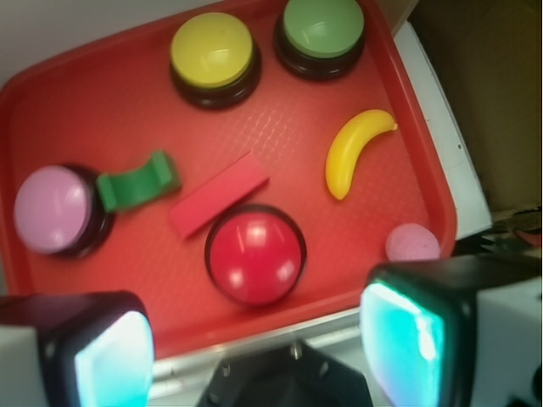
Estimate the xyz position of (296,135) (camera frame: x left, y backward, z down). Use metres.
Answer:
(-0.036, -0.262, -0.068)

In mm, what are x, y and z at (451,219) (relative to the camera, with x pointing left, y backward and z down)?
(-173, -241, 10)

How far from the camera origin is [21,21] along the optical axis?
0.22 meters

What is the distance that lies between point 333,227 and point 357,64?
16.2 centimetres

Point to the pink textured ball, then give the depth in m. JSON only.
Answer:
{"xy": [412, 242], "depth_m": 0.225}

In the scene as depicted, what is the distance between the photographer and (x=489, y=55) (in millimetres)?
215

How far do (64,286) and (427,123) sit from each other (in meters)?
0.38

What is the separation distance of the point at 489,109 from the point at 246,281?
0.26 metres

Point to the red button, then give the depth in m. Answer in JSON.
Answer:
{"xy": [254, 253], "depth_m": 0.225}

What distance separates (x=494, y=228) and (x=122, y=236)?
0.36m

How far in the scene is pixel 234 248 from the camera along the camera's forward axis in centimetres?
22.6

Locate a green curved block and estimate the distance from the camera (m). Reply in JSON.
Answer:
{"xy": [135, 180], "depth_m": 0.250}

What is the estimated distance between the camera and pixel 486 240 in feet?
0.83

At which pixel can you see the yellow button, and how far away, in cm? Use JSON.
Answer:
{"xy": [214, 58], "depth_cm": 24.0}

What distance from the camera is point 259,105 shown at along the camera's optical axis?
0.27 metres

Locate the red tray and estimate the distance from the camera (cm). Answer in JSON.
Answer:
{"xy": [103, 110], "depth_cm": 27.0}

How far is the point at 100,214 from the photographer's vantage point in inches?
9.69

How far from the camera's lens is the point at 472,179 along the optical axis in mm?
259

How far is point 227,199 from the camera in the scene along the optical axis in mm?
247

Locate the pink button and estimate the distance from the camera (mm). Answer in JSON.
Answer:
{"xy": [56, 210], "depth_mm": 234}
